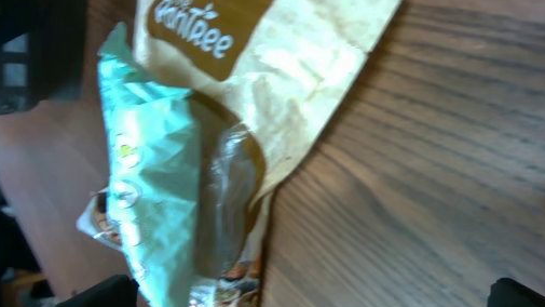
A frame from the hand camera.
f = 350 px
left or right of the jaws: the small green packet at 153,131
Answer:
Left
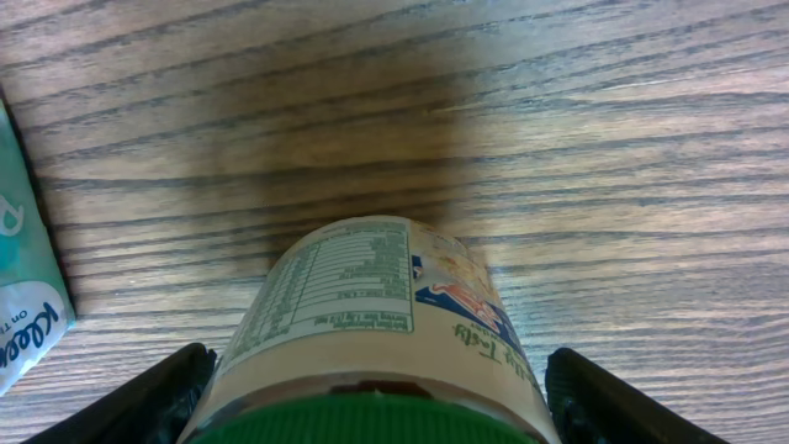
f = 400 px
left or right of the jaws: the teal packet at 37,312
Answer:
Left
